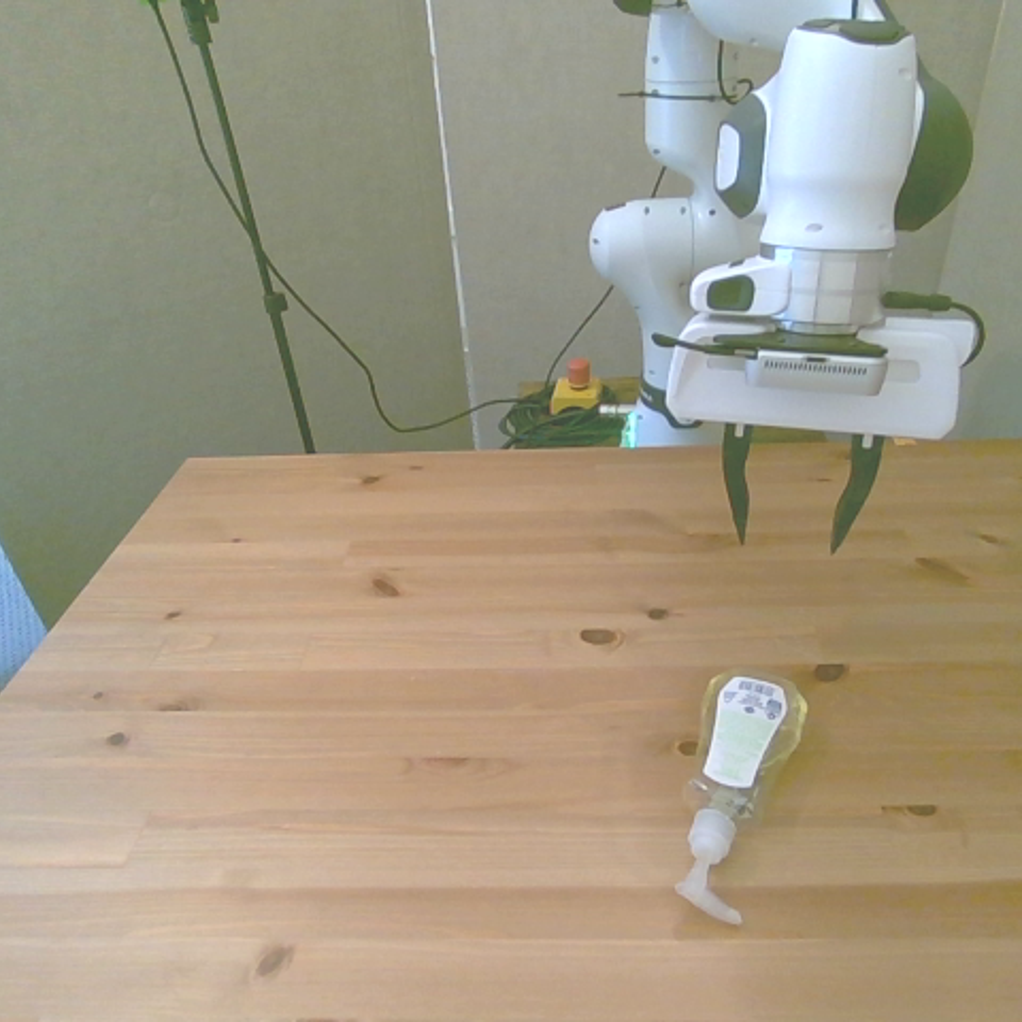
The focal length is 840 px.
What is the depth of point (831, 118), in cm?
49.2
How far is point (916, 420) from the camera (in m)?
0.569
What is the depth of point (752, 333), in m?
0.563
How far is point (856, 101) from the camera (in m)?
0.486
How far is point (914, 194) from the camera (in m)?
0.592
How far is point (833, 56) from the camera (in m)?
0.484
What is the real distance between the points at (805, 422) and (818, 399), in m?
0.019
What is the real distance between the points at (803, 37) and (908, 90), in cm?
6.9
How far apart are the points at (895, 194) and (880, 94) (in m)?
0.061
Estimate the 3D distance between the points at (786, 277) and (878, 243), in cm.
5.7
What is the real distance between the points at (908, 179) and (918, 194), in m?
0.015
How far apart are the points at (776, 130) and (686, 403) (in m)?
0.183
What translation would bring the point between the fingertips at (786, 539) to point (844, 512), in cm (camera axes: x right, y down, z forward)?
3.3, -2.1, -3.1
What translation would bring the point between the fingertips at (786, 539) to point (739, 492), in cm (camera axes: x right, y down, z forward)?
-3.9, -3.5, -1.7
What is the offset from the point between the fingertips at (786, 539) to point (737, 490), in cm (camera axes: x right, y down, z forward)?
-4.1, -3.7, -1.7
